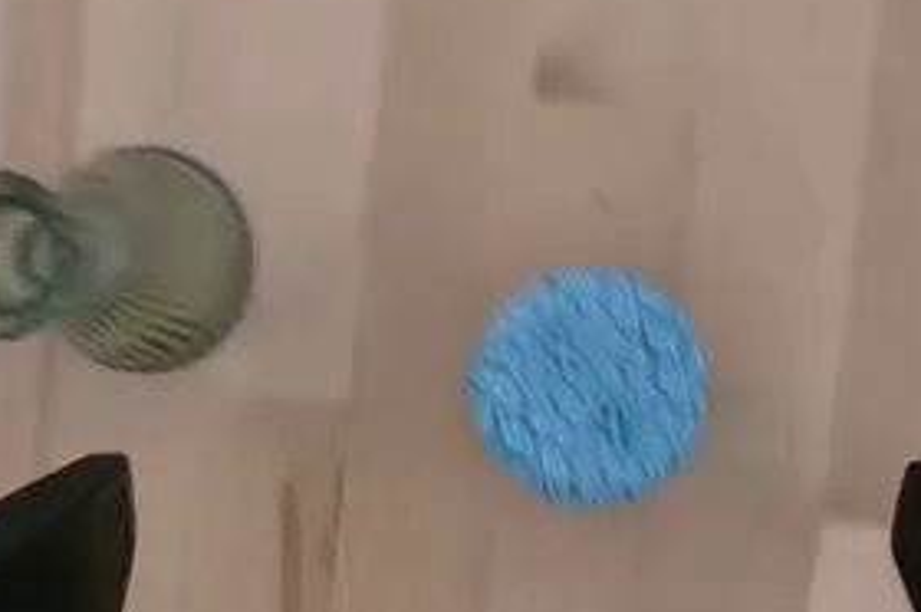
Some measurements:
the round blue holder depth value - 27.6 cm.
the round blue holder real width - 6.0 cm.
